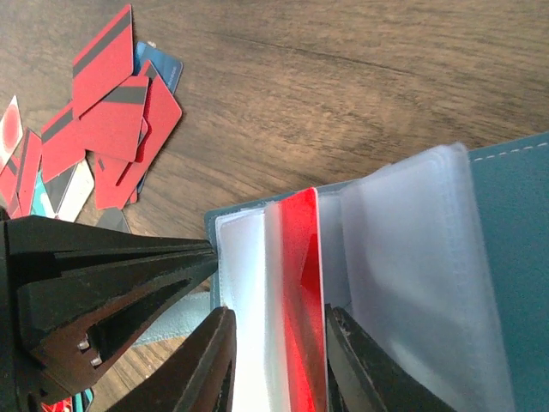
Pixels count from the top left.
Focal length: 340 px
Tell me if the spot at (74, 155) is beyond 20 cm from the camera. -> yes
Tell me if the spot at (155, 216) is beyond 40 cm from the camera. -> no
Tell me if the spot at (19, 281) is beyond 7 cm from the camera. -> yes
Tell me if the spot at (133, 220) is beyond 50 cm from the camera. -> no
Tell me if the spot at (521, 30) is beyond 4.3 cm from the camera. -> yes
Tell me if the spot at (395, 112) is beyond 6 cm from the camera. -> yes
